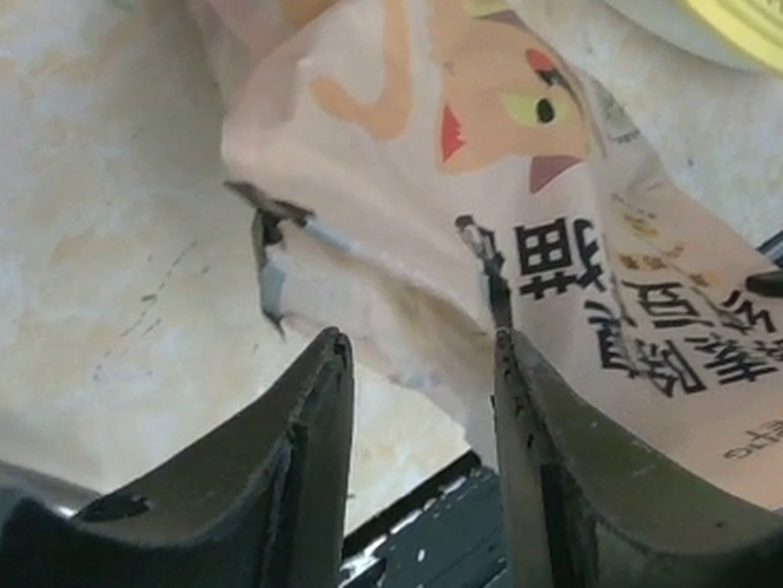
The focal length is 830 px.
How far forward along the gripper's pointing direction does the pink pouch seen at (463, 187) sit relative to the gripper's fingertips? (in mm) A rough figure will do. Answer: 98 millimetres
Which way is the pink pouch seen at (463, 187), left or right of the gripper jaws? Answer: right
